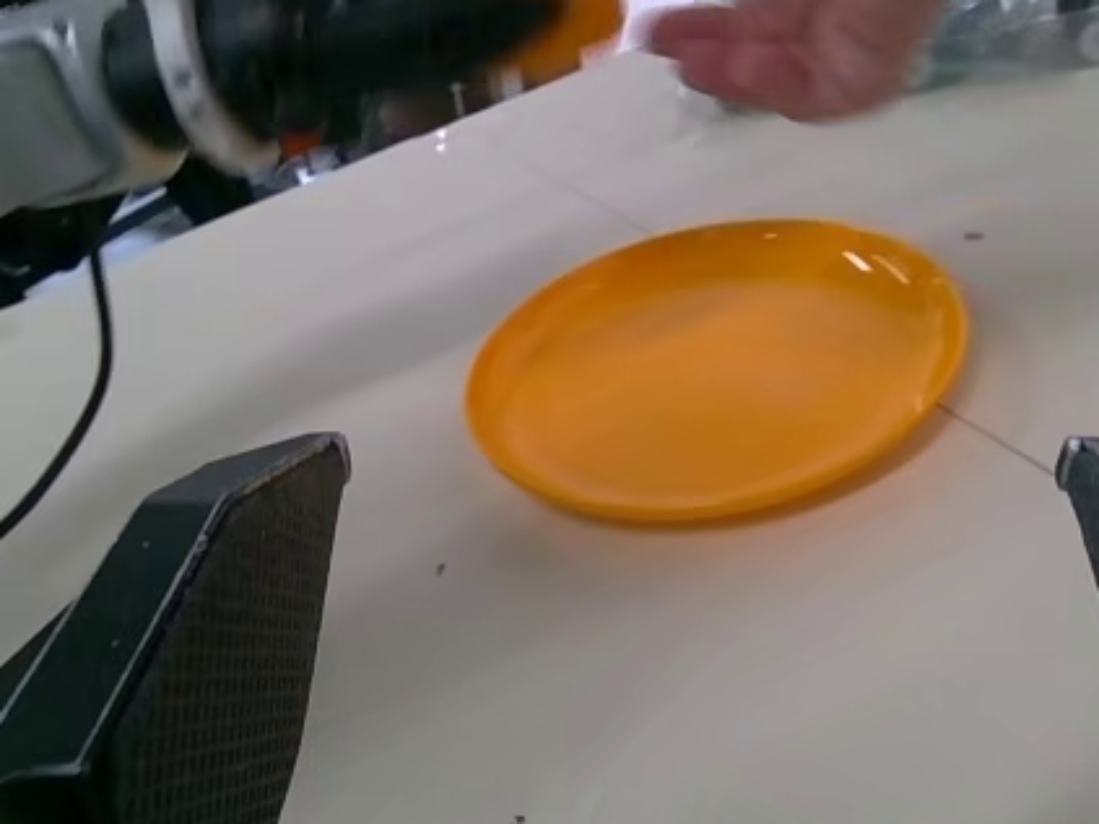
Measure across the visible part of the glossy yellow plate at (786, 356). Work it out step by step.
True span ~ 18.9 cm
Endpoints: (473, 426), (965, 317)
Apparent span = sqrt((965 - 473)**2 + (426 - 317)**2) = 504 px
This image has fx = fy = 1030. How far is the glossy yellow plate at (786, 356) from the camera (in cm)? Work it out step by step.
Depth = focal length * true span / apparent span = 1030 * 18.9 / 504 = 38.6 cm
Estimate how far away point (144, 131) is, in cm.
31.5
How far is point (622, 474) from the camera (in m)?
0.368
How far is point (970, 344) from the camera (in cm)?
39.0
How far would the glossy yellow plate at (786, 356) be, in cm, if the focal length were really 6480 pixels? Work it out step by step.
Depth = focal length * true span / apparent span = 6480 * 18.9 / 504 = 243.0 cm
